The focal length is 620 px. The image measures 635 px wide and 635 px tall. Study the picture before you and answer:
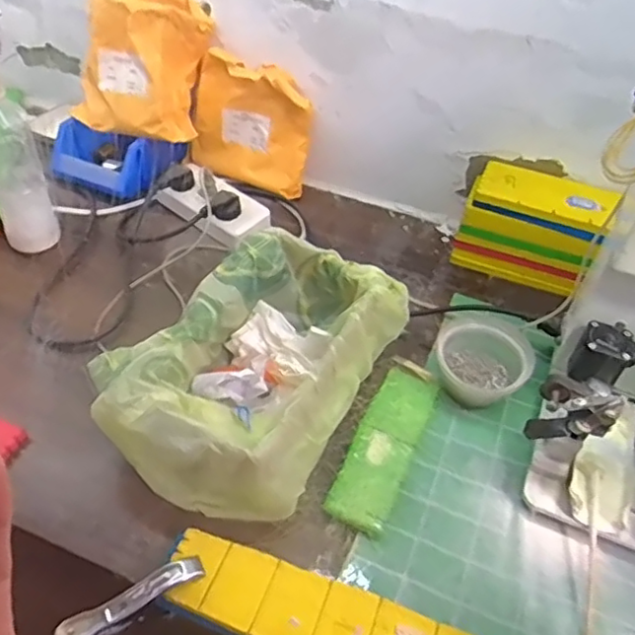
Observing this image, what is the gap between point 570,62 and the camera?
66.1 centimetres

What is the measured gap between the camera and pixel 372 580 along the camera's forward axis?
20.47 inches

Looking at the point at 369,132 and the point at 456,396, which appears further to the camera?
the point at 369,132

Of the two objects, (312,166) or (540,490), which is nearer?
(540,490)

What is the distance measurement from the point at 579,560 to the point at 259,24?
0.697 metres

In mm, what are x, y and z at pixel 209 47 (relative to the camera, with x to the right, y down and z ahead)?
(-141, -353, 815)

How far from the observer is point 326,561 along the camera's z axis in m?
0.542

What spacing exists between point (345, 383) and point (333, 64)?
42.2 cm

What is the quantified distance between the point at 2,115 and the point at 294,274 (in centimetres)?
35.4

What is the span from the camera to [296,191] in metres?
0.860

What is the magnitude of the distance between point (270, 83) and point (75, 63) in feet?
1.155

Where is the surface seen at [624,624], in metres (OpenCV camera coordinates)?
(0.248, 0.248, 0.503)

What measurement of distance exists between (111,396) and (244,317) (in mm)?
153

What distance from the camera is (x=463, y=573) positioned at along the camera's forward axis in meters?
0.530

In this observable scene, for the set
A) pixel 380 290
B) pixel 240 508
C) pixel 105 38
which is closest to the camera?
pixel 240 508

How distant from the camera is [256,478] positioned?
499 millimetres

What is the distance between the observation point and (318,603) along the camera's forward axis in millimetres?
481

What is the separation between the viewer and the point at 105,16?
77.8 centimetres

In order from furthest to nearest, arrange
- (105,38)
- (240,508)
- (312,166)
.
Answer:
1. (312,166)
2. (105,38)
3. (240,508)

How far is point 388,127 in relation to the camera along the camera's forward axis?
805 mm

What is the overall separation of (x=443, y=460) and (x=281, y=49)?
1.797 feet

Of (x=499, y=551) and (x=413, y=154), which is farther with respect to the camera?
(x=413, y=154)

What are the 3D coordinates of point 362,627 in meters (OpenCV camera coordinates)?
(0.034, 0.235, 0.472)
